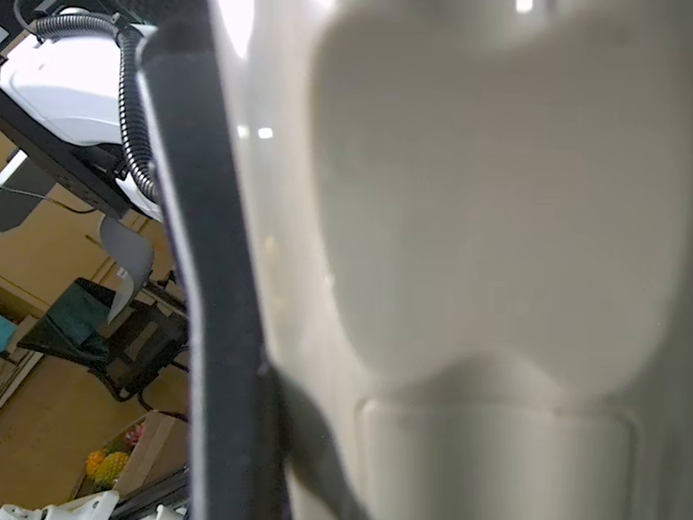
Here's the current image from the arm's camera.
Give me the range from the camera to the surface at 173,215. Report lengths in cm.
Somewhere near 8.0 cm.

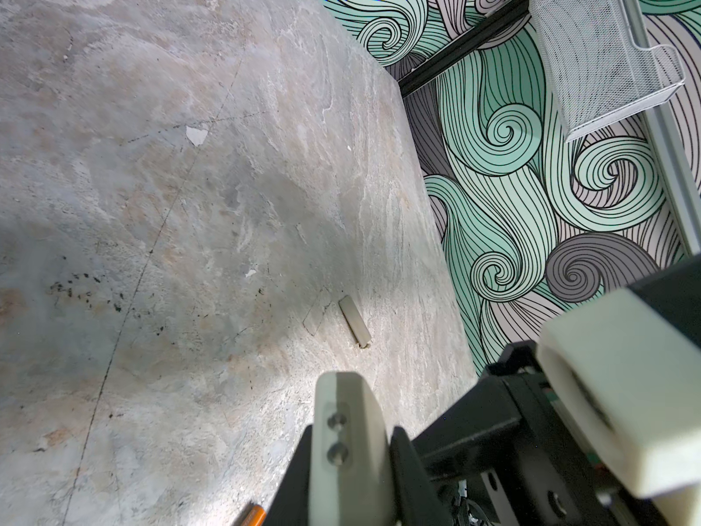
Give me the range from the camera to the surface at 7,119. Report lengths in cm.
Somewhere near 15.5 cm.

